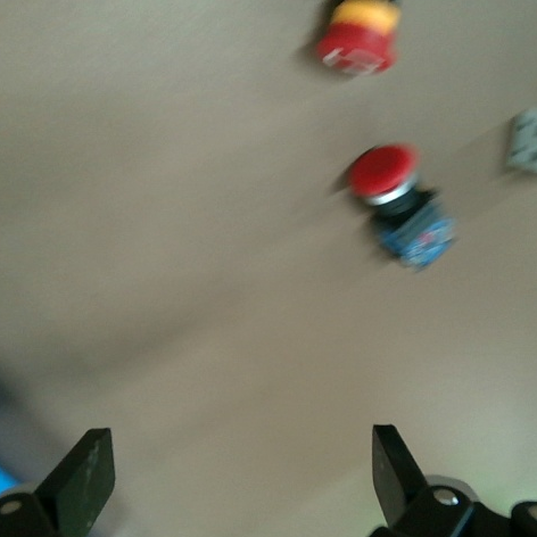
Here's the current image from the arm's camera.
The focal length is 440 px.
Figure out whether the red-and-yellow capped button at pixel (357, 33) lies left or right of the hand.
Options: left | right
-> right
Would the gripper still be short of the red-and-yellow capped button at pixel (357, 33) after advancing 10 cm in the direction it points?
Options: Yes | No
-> No
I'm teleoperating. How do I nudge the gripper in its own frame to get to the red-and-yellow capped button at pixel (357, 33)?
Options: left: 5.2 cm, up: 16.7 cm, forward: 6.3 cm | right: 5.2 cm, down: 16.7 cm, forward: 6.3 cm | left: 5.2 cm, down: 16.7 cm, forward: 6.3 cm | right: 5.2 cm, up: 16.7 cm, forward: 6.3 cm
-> right: 5.2 cm, up: 16.7 cm, forward: 6.3 cm
